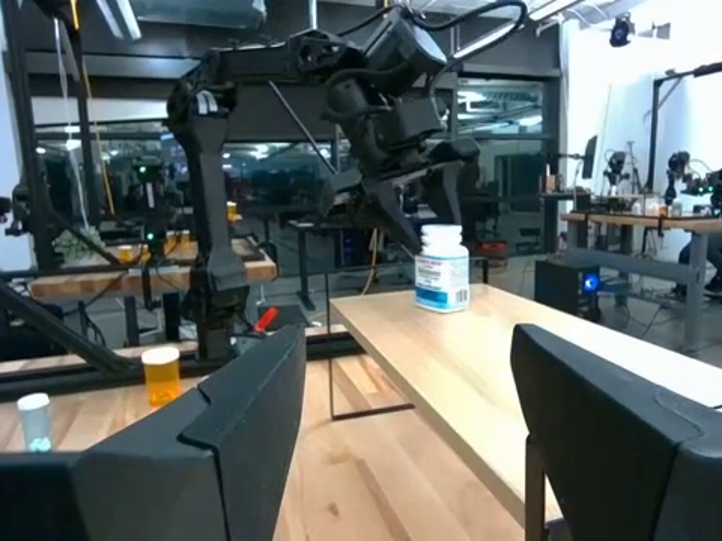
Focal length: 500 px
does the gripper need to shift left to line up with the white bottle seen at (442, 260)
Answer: Nope.
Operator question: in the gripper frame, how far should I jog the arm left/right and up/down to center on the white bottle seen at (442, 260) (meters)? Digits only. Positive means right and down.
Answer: (0.05, 0.10)
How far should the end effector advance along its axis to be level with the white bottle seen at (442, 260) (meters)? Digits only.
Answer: 0.34
